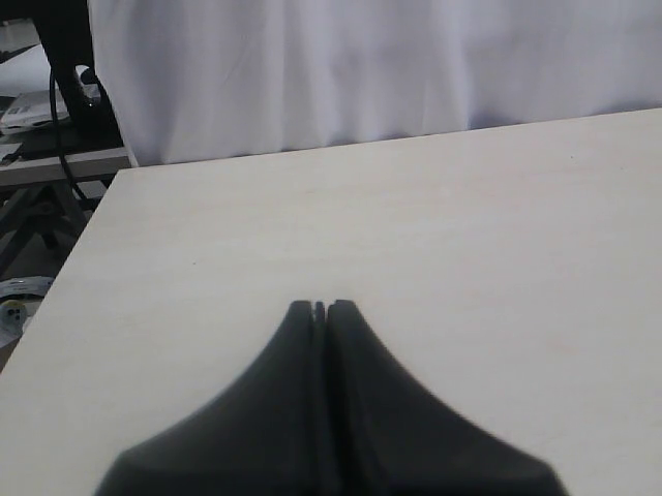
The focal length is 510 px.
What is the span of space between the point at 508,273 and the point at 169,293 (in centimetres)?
29.9

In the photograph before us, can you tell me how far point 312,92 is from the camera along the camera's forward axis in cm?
64.3

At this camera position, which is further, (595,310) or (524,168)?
(524,168)

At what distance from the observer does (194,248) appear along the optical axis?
0.52 m

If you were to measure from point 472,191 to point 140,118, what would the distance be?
17.03 inches

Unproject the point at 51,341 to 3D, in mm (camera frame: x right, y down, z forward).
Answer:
(-228, 96, 423)

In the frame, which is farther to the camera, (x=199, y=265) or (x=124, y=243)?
(x=124, y=243)

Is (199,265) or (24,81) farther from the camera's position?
(24,81)

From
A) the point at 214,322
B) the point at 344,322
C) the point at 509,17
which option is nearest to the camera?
the point at 344,322

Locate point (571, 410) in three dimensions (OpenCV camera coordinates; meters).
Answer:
(0.151, 0.116, 0.321)

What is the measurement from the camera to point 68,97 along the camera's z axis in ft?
3.04

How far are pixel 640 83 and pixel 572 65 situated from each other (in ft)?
0.35

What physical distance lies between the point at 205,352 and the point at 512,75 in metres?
0.53

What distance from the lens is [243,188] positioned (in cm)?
61.9

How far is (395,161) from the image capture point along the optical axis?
64.0 centimetres

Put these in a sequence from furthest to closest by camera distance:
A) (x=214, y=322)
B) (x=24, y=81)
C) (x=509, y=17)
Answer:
(x=24, y=81) > (x=509, y=17) > (x=214, y=322)

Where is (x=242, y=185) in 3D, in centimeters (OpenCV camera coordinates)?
(-10.6, -4.9, 62.5)

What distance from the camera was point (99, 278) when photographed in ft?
1.61

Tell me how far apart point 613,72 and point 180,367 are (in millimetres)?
655

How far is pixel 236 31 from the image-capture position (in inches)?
23.82

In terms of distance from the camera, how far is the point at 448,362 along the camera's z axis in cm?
36.3

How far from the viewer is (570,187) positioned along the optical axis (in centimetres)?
54.5

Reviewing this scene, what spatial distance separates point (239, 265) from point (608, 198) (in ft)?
1.23
